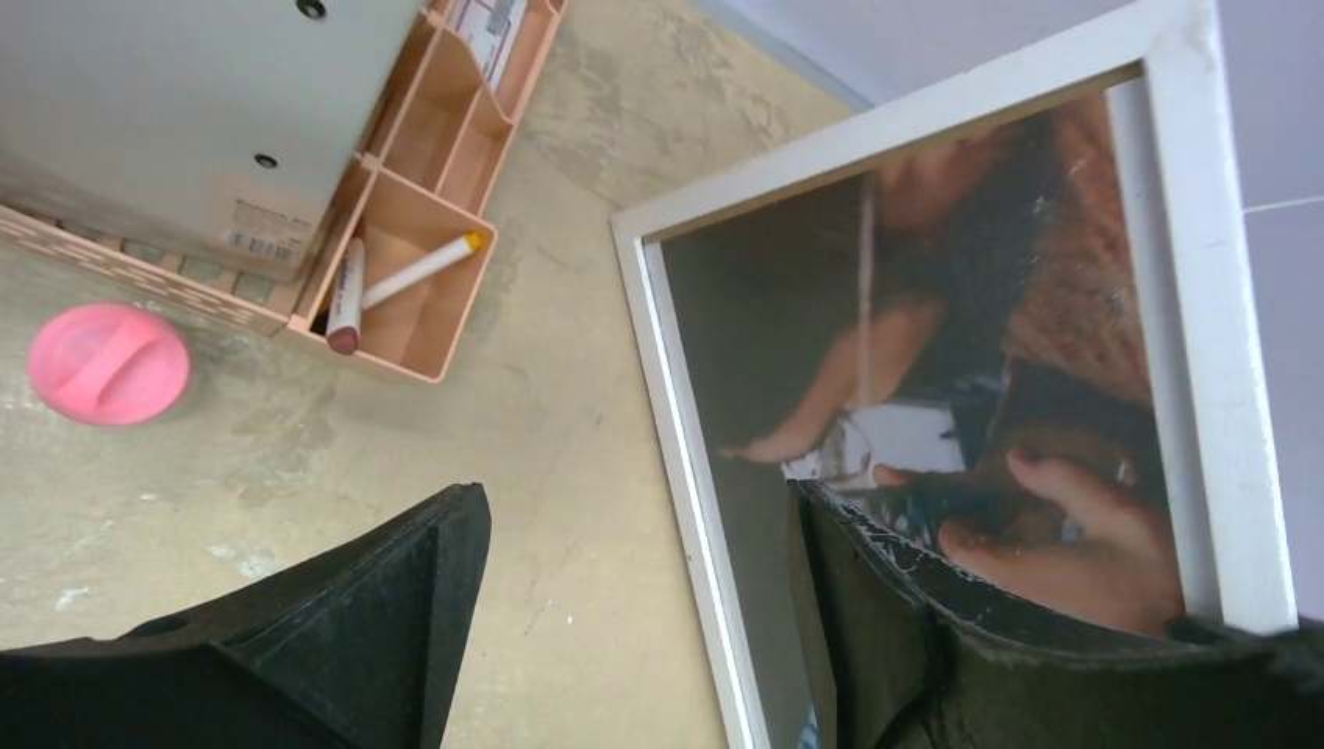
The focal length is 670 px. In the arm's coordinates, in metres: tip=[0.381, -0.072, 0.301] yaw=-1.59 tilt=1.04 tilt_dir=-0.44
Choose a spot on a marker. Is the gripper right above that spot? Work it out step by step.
Marker: pixel (398, 278)
Where the gripper would land: (365, 454)
Gap right in the picture ≈ 0.002 m
Gap up in the picture ≈ 0.091 m
Picture right, in the arm's axes = (cos(yaw), sin(yaw)) = (cos(-1.59), sin(-1.59)) = (-0.019, -1.000)
Picture up, in the arm's axes = (-sin(yaw), cos(yaw)) = (1.000, -0.019)
Move = gap right × picture right + gap up × picture up = 0.002 × (-0.019, -1.000) + 0.091 × (1.000, -0.019) = (0.091, -0.004) m
New position = tip + move = (0.381, -0.072) + (0.091, -0.004) = (0.472, -0.076) m
Distance to move = √(0.091² + (-0.004)²) = 0.091 m
Lined up (within 0.02 m)? 0.091 ≥ 0.02, so no
